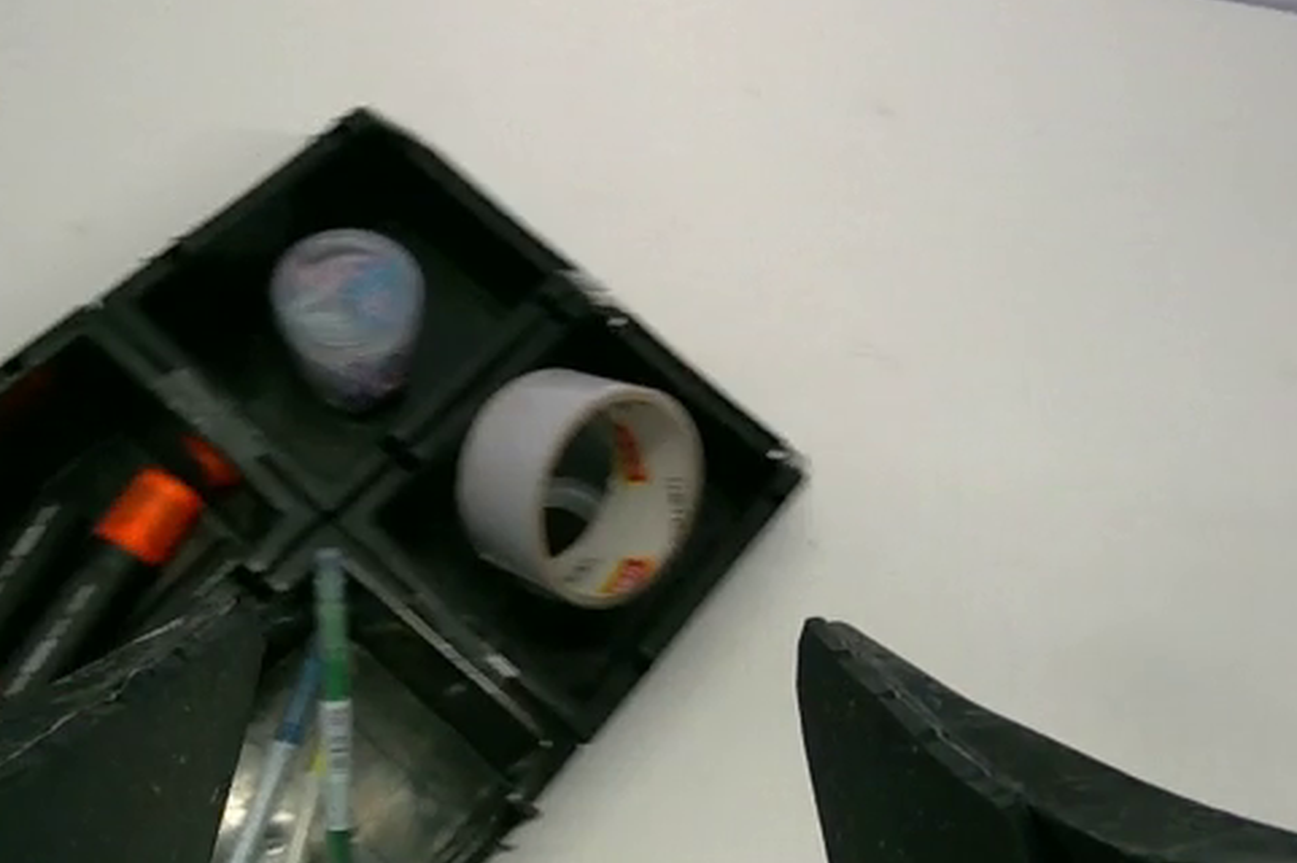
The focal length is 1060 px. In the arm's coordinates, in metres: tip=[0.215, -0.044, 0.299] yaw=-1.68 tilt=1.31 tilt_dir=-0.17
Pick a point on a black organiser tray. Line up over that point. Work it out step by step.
Black organiser tray: pixel (489, 680)
Where the gripper would land: (381, 858)
Gap right in the picture ≈ 0.028 m
Gap up in the picture ≈ 0.051 m
Picture right, in the arm's axes = (cos(yaw), sin(yaw)) = (cos(-1.68), sin(-1.68)) = (-0.109, -0.994)
Picture up, in the arm's axes = (-sin(yaw), cos(yaw)) = (0.994, -0.109)
Move = gap right × picture right + gap up × picture up = 0.028 × (-0.109, -0.994) + 0.051 × (0.994, -0.109) = (0.048, -0.033) m
New position = tip + move = (0.215, -0.044) + (0.048, -0.033) = (0.263, -0.077) m
Length of the move = √(0.048² + (-0.033)²) = 0.058 m
Lined up before the move (within 0.02 m)? 0.058 ≥ 0.02, so no
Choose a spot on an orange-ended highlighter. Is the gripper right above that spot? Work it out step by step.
Orange-ended highlighter: pixel (141, 532)
Where the gripper would land: (381, 858)
Gap right in the picture ≈ -0.103 m
Gap up in the picture ≈ 0.117 m
Picture right, in the arm's axes = (cos(yaw), sin(yaw)) = (cos(-1.68), sin(-1.68)) = (-0.109, -0.994)
Picture up, in the arm's axes = (-sin(yaw), cos(yaw)) = (0.994, -0.109)
Move = gap right × picture right + gap up × picture up = -0.103 × (-0.109, -0.994) + 0.117 × (0.994, -0.109) = (0.128, 0.090) m
New position = tip + move = (0.215, -0.044) + (0.128, 0.090) = (0.343, 0.046) m
Length of the move = √(0.128² + 0.090²) = 0.156 m
Lined up (within 0.02 m)? 0.156 ≥ 0.02, so no
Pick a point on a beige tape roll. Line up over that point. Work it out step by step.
Beige tape roll: pixel (554, 411)
Where the gripper would land: (381, 858)
Gap right in the picture ≈ 0.043 m
Gap up in the picture ≈ 0.145 m
Picture right, in the arm's axes = (cos(yaw), sin(yaw)) = (cos(-1.68), sin(-1.68)) = (-0.109, -0.994)
Picture up, in the arm's axes = (-sin(yaw), cos(yaw)) = (0.994, -0.109)
Move = gap right × picture right + gap up × picture up = 0.043 × (-0.109, -0.994) + 0.145 × (0.994, -0.109) = (0.139, -0.059) m
New position = tip + move = (0.215, -0.044) + (0.139, -0.059) = (0.354, -0.103) m
Length of the move = √(0.139² + (-0.059)²) = 0.151 m
Lined up before the move (within 0.02 m)? 0.151 ≥ 0.02, so no
